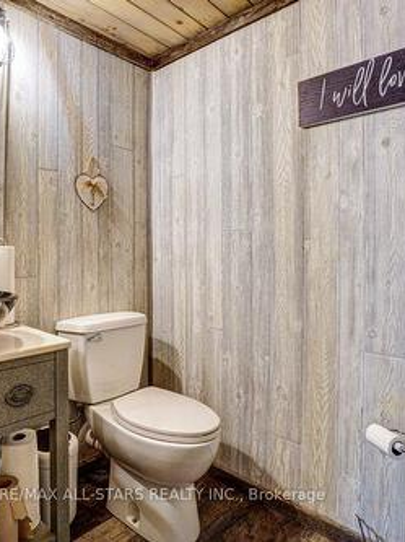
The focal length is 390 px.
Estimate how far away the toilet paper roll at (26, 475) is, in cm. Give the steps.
Edges: (29, 428), (32, 528)
Real size ~ 35.9 cm
Size in pixels = sqrt((32 - 29)**2 + (528 - 428)**2) = 100 px
Depth = focal length * real size / size in pixels = 390 * 35.9 / 100 = 140.0 cm
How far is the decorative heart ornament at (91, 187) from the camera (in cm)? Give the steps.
Edges: (91, 156), (94, 210)
Real size ~ 27.0 cm
Size in pixels = sqrt((94 - 91)**2 + (210 - 156)**2) = 54 px
Depth = focal length * real size / size in pixels = 390 * 27.0 / 54 = 195.0 cm
